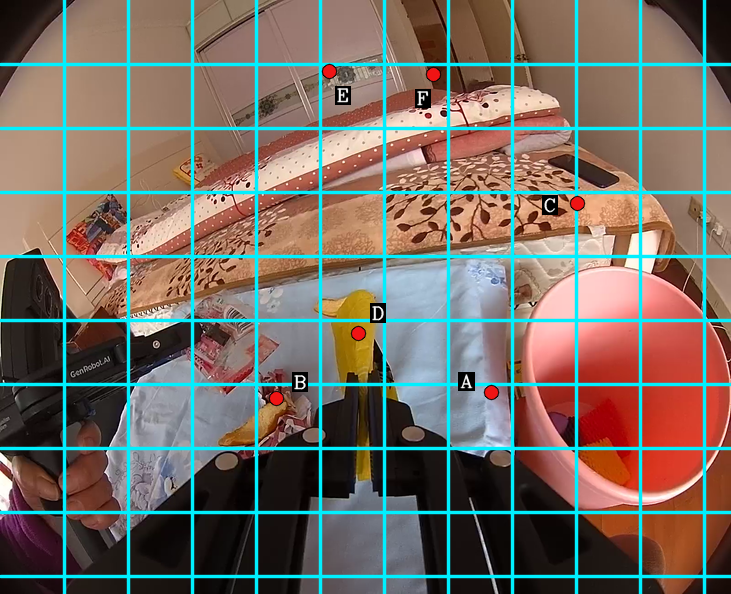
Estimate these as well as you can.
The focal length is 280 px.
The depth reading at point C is three hundred thirty-one millimetres.
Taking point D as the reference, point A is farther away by sixty-seven millimetres.
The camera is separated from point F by two thousand three hundred one millimetres.
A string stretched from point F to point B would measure three thousand five hundred sixty-seven millimetres.
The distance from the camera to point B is two hundred thirty-seven millimetres.
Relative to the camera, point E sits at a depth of one thousand eight hundred four millimetres.
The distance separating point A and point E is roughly two thousand seven hundred twenty-three millimetres.
